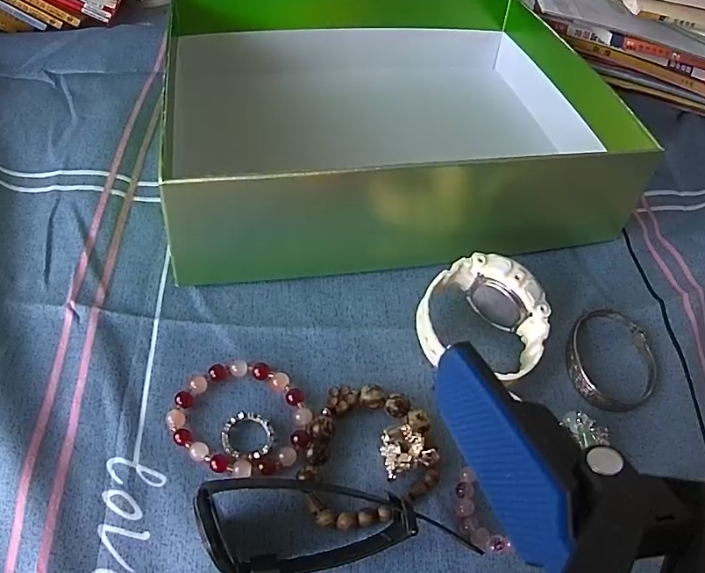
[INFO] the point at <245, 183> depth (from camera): 0.21 meters.
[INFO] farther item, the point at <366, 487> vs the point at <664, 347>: The point at <664, 347>.
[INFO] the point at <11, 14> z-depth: 0.37 meters.
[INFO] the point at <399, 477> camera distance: 0.22 meters.
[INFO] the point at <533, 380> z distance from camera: 0.26 meters.
